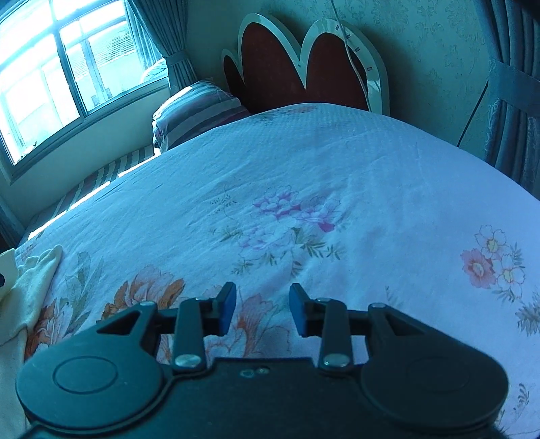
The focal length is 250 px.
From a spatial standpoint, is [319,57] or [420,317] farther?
[319,57]

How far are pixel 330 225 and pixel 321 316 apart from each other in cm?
12.3

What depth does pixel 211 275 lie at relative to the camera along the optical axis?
0.649ft

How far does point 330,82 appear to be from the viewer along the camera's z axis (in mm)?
738

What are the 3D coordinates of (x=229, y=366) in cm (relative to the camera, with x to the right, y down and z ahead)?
(-0.9, 3.4, 5.6)

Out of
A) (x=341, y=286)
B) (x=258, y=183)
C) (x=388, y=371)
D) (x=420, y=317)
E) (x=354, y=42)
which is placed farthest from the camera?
(x=354, y=42)

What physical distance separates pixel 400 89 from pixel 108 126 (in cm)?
187.0

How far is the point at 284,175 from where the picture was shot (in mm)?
283

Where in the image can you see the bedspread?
[337, 168]

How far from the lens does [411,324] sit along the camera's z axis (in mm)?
70

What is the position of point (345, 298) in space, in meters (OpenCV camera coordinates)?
(0.053, 0.045, 0.156)

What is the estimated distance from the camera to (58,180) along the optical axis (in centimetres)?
148.3

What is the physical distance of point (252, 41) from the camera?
1.028 metres

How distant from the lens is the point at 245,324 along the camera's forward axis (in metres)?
0.160

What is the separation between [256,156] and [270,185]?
7.8cm

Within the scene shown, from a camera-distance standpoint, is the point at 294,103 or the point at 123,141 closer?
the point at 294,103

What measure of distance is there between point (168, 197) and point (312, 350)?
260mm

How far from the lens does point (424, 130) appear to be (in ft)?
1.840
